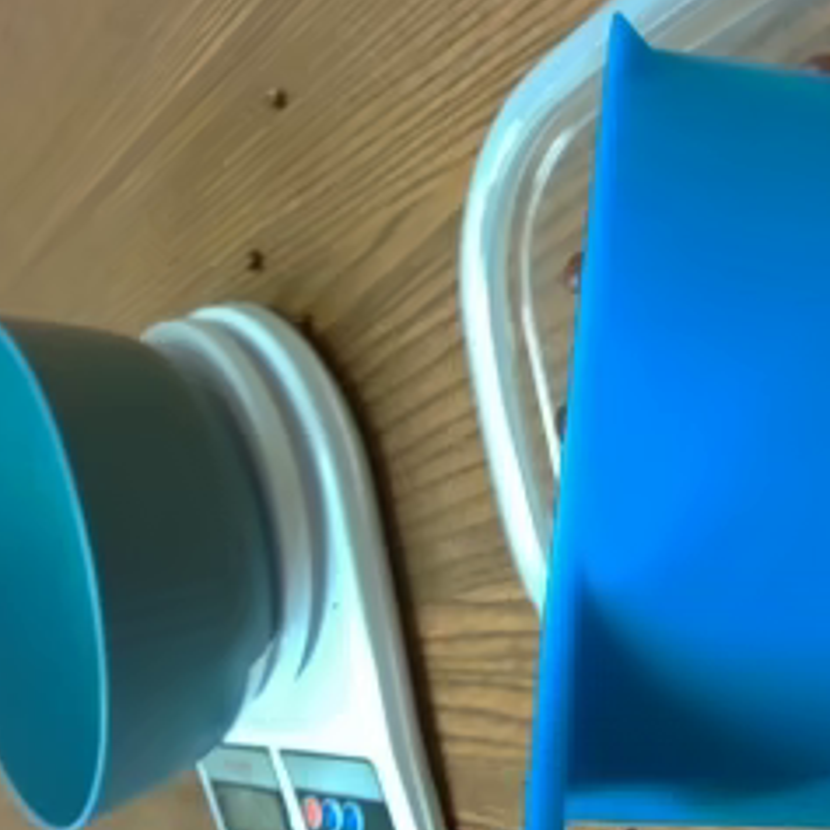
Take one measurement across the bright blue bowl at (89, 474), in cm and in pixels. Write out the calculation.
True size: about 13.8 cm
Edges: (56, 326), (149, 790)
Apparent size = sqrt((149 - 56)^2 + (790 - 326)^2) = 473 px
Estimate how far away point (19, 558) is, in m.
0.428
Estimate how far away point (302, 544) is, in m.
0.352
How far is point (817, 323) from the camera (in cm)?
9.9
